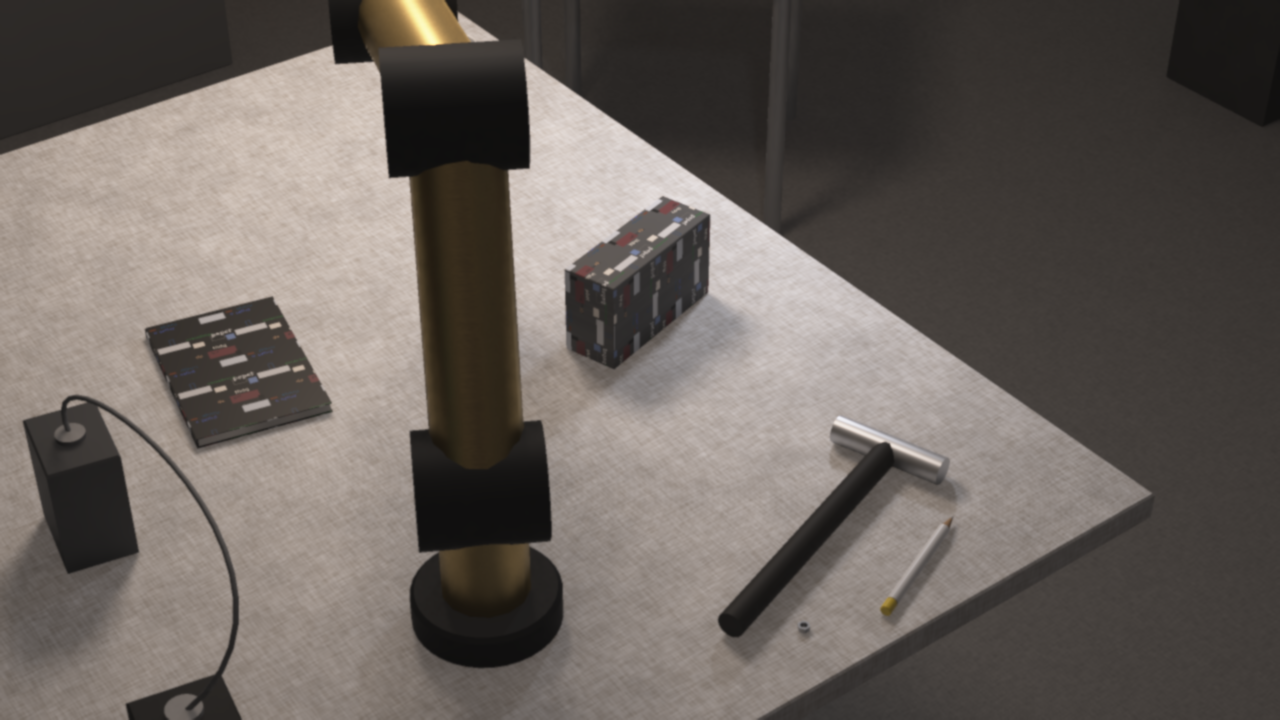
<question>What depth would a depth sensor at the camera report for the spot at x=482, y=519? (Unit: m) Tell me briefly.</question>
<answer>That's 1.63 metres.</answer>
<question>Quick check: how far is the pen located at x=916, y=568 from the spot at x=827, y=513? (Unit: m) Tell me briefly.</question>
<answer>That's roughly 0.09 metres.</answer>
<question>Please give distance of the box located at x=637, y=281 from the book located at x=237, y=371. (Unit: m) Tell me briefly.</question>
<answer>About 0.39 metres apart.</answer>
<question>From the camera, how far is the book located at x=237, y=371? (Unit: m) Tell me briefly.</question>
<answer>It's roughly 2.01 metres from the lens.</answer>
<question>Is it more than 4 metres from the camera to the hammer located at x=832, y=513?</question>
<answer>no</answer>
